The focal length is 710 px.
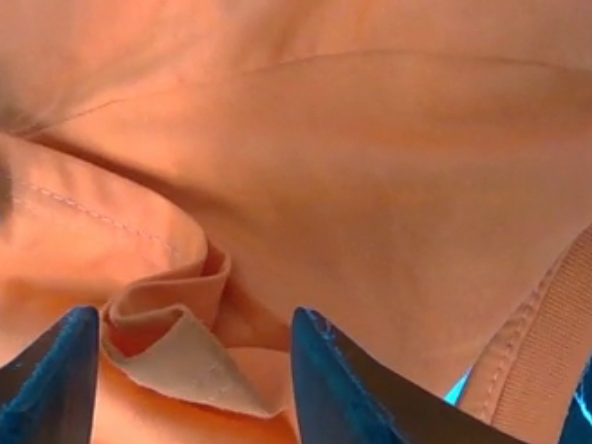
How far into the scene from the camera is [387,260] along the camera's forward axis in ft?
0.579

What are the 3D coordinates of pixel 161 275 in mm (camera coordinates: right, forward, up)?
(-34, 175, -13)

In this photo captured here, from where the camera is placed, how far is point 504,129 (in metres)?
0.159

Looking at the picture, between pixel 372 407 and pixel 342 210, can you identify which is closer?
pixel 372 407

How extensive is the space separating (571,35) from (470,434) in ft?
0.309

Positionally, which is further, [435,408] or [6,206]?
[6,206]

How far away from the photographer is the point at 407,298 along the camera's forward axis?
177 mm

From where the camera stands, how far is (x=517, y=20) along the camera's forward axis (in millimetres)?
150

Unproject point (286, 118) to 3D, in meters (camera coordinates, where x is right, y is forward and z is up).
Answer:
(-0.003, 0.176, 0.025)

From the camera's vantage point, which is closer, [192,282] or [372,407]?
[372,407]

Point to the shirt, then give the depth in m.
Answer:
(338, 8), 0.165 m

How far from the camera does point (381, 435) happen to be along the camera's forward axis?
0.275 feet

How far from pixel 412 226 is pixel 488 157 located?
0.024 m

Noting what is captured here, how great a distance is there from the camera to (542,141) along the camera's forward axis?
0.157 m

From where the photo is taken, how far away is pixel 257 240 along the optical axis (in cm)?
18.4

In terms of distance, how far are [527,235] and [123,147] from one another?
10.3 centimetres

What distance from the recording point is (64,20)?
187mm

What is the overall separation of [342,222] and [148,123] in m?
0.056
